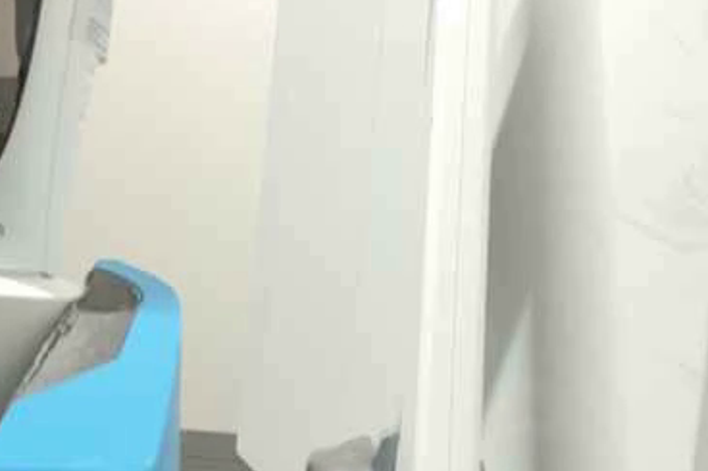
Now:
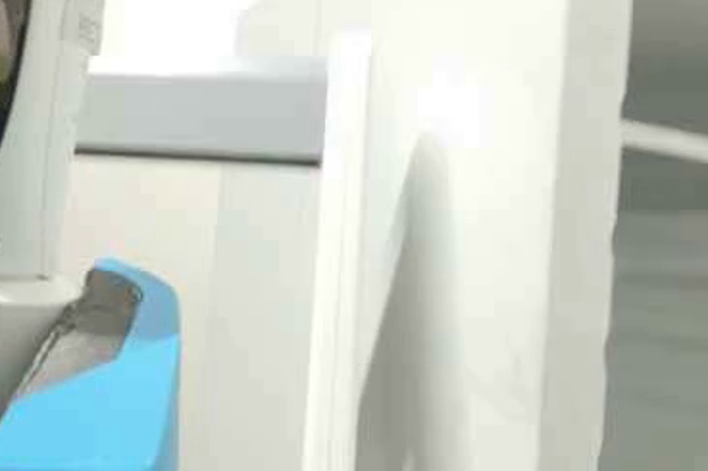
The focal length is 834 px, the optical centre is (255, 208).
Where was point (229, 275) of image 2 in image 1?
[290, 127]
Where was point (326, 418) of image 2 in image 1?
[449, 252]
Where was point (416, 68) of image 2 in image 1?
out of view
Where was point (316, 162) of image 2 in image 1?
out of view
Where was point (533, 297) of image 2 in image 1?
out of view
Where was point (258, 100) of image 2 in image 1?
out of view
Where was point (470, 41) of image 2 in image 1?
out of view
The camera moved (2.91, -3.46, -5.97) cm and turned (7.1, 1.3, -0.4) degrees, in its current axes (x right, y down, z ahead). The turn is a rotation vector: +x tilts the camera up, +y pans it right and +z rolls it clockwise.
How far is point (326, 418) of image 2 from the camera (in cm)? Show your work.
In image 1: (449, 252)
Lens distortion: small
Without the rotation = (449, 252) rotated by (-7.1, -1.3, 0.4) degrees = (431, 358)
Disparity in x = 431 - 326 = 105 px
Pixels from centre = 431 - 255 = 176 px
Depth = (focal length * move right - pixels from centre * move ahead) / disparity = (834 * 2.91 - 176 * (-5.97)) / 105 = (2426.94 - (-1050.72)) / 105 = 3477.66 / 105 = 33.1 cm
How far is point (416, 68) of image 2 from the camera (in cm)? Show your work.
In image 1: out of view, so can't triangulate
Depth ≈ 41.6 cm
